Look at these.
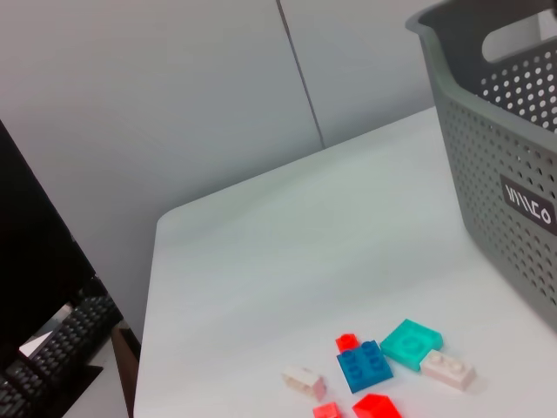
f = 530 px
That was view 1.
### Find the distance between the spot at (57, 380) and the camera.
around 821 mm

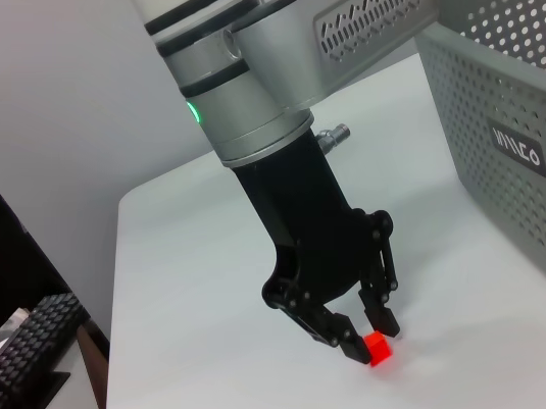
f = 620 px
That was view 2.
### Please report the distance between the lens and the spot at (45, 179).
around 802 mm

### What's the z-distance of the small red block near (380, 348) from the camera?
around 390 mm

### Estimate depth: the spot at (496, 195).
around 411 mm

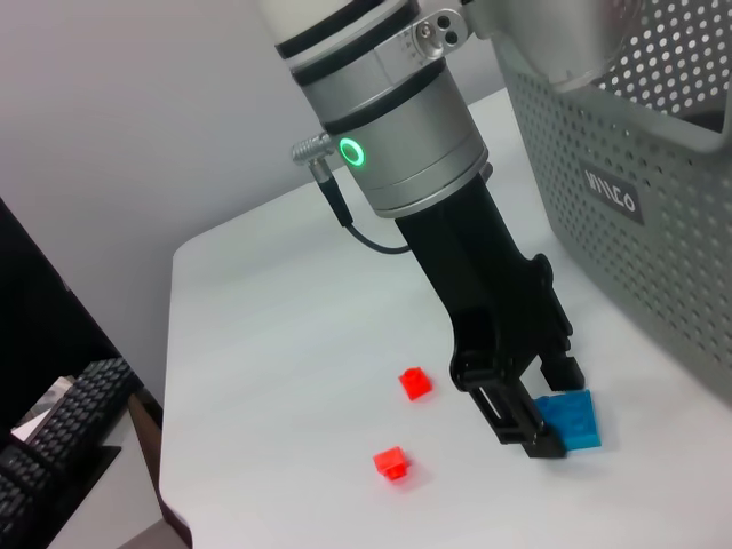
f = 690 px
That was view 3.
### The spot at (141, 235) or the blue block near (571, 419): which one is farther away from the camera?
the spot at (141, 235)

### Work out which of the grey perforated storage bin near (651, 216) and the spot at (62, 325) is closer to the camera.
the grey perforated storage bin near (651, 216)

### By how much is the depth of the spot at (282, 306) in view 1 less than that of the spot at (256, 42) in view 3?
267 mm

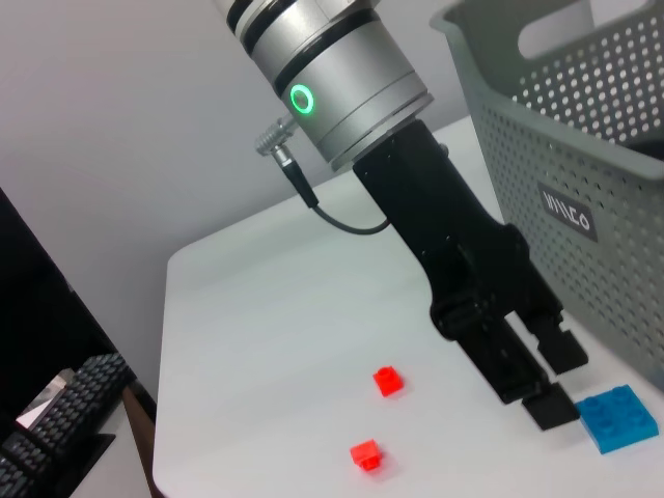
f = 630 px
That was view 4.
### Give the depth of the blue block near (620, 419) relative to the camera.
around 343 mm

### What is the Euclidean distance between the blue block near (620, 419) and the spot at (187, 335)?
around 411 mm

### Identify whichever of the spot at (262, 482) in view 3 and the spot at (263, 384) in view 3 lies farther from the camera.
the spot at (263, 384) in view 3

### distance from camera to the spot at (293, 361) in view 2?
around 432 mm

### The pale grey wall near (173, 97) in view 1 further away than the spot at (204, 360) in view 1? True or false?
true

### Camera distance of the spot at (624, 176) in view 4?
around 274 mm

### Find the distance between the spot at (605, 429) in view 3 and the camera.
around 369 mm

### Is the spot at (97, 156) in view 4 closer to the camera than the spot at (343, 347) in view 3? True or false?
false

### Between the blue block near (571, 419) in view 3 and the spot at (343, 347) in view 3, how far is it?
around 198 mm

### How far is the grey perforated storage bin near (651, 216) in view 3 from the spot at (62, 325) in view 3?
around 817 mm

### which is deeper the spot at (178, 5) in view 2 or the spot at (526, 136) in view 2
the spot at (526, 136) in view 2

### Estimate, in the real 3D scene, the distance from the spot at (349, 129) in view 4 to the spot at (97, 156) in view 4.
around 553 mm

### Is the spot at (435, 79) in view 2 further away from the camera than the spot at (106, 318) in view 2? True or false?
false

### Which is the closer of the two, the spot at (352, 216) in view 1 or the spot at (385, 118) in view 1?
the spot at (352, 216) in view 1

